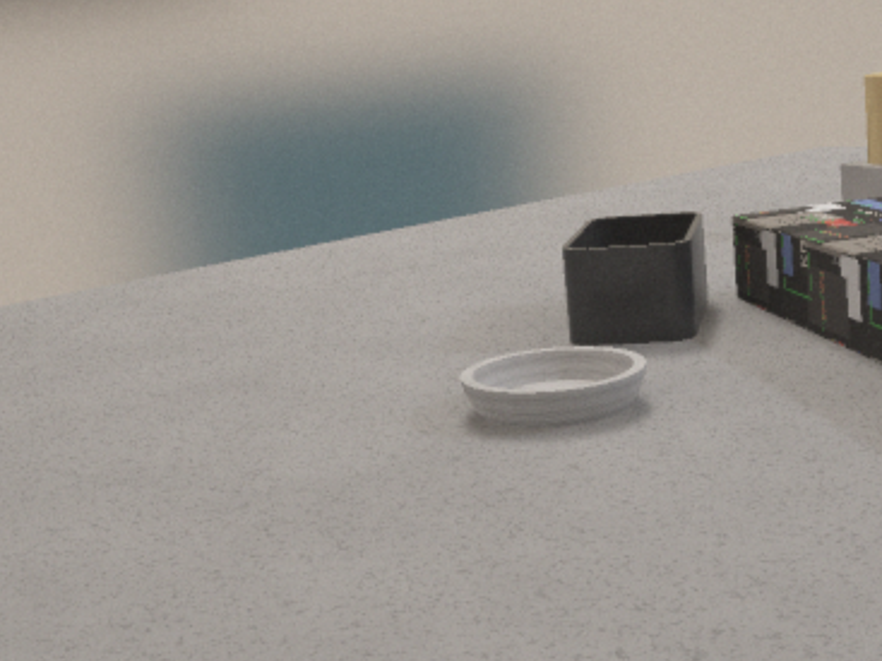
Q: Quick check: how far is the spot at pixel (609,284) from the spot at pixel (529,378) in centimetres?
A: 7.0 centimeters
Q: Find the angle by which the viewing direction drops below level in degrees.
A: 12°
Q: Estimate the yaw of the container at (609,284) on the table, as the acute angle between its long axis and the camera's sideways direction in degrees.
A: 76°
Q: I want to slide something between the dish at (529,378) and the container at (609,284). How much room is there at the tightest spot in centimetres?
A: 5.5 centimeters
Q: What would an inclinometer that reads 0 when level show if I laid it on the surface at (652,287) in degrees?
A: 90°
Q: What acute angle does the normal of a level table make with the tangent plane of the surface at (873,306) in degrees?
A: 0°
